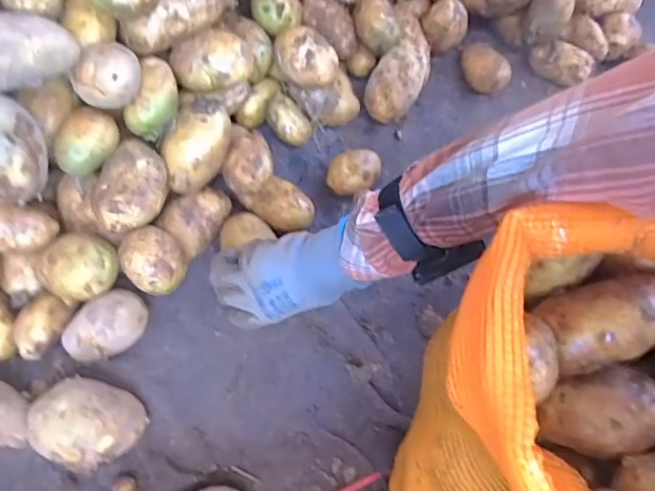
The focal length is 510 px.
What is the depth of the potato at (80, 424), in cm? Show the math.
Opposite edges: (25, 424), (148, 424)
Actual span ≈ 11.4 cm
Apparent span = 148 - 25 = 123 px
Distance = focal length × actual span / apparent span = 510 × 11.4 / 123 = 47.3 cm
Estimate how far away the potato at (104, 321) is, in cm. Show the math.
Opposite edges: (63, 348), (147, 306)
Actual span ≈ 9.5 cm
Apparent span = √((147 - 63)² + (348 - 306)²) = 94 px
Distance = focal length × actual span / apparent span = 510 × 9.5 / 94 = 51.5 cm
